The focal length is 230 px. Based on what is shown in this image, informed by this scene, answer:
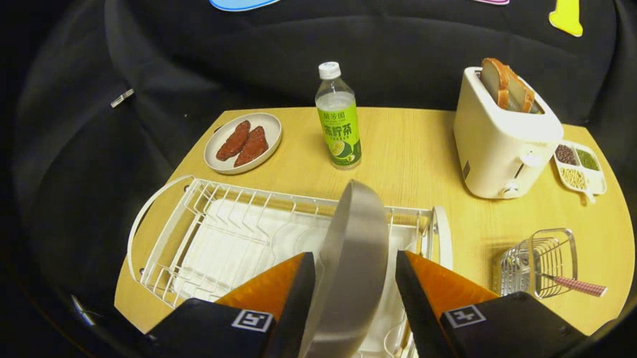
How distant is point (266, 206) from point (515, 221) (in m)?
0.421

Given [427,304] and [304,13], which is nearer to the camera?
[427,304]

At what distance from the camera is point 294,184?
1.425 ft

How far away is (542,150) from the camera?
194mm

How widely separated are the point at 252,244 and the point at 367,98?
48.2 cm

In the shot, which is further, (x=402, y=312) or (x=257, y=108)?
(x=257, y=108)

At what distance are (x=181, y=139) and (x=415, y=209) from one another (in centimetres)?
89.3

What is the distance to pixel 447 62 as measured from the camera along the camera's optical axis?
0.423 meters

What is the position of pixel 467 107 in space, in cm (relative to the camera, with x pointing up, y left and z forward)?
(13.7, -24.8, 31.8)

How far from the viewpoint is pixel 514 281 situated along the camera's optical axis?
0.583 feet

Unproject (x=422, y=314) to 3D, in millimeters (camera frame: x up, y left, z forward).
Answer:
(-67, -40, 75)

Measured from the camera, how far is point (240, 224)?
38.2 centimetres

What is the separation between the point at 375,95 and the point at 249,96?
37.9cm

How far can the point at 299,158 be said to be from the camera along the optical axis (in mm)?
478

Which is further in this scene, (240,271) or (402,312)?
(240,271)

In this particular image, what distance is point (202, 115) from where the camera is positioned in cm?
76.1

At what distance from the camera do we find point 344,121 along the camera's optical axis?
13.18 inches

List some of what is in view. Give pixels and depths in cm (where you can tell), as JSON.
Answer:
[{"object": "white toaster", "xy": [503, 140], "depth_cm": 21.7}, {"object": "grey plate", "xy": [349, 269]}, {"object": "white wire dish rack", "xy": [178, 233]}, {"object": "green-labelled bottle", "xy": [337, 118], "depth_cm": 33.1}, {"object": "spoon", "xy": [578, 285]}, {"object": "wooden table", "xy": [421, 147], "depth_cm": 43.1}]
